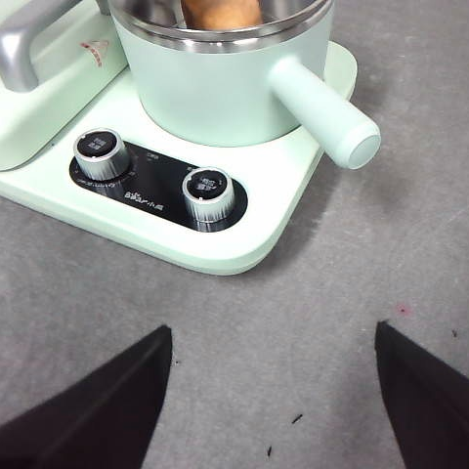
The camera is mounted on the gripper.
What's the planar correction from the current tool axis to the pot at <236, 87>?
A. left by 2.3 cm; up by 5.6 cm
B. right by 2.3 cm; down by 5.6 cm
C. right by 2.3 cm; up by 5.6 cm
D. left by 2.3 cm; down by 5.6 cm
A.
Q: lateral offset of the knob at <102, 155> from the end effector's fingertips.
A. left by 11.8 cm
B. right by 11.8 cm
A.
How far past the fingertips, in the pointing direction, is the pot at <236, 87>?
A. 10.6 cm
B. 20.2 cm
B.
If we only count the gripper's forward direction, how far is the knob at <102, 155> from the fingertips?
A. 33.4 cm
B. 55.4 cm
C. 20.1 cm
C.
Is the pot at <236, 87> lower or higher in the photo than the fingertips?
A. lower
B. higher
B.
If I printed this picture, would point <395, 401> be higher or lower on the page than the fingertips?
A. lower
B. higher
A.
